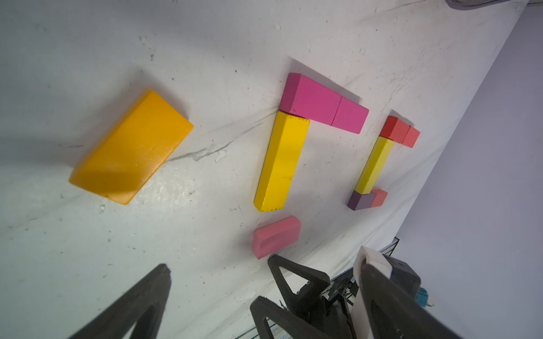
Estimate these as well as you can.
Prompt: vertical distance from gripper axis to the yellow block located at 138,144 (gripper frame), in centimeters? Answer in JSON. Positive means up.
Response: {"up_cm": 5.2}

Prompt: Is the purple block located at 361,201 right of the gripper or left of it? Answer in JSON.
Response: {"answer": "right"}

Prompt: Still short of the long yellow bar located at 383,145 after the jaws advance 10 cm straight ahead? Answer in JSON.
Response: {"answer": true}

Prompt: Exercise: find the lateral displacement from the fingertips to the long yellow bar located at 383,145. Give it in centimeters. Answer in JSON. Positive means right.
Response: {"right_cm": 17.3}

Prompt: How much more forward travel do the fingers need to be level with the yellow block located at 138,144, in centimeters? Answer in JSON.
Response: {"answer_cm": 3.5}

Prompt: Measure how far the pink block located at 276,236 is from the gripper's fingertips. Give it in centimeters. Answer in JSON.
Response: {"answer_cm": 12.1}

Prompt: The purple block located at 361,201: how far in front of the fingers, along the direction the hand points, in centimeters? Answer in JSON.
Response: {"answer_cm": 19.3}

